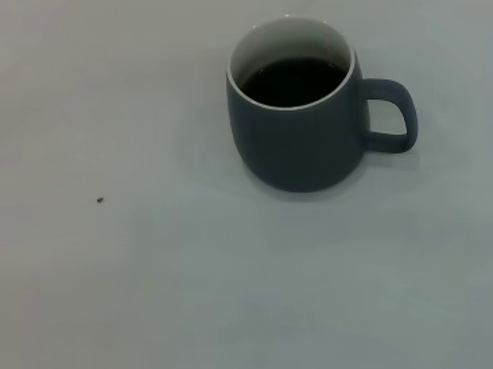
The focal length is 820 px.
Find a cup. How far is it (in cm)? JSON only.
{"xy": [292, 131], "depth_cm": 46.6}
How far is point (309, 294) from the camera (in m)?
0.476
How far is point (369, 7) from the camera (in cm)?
58.3
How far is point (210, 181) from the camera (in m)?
0.513
